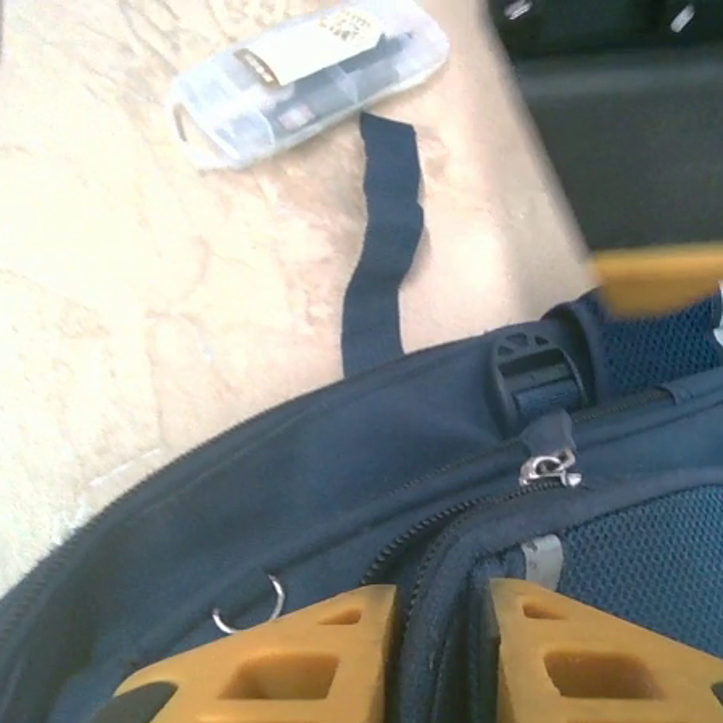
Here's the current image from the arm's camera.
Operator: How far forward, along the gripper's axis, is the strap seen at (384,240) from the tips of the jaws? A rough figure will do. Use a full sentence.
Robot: The remaining forward travel before the fingers are even with the strap seen at (384,240) is 19 centimetres.
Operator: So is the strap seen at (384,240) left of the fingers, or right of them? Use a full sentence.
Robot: Compared with the jaws, the strap seen at (384,240) is off to the left.
